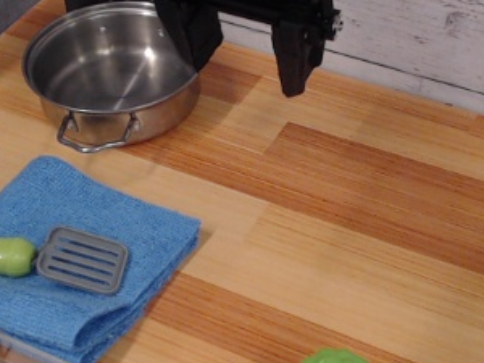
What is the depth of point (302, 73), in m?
0.452
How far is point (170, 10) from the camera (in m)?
0.460
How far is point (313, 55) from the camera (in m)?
0.472
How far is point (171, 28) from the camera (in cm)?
47.0
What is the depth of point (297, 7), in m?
0.428
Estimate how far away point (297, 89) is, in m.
0.462
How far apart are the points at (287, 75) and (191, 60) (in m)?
0.058
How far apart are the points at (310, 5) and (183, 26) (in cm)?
7.0
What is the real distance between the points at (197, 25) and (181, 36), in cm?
1.2
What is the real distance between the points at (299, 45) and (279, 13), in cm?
1.7
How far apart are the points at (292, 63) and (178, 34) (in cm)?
6.3
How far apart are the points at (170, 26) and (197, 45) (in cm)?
2.0
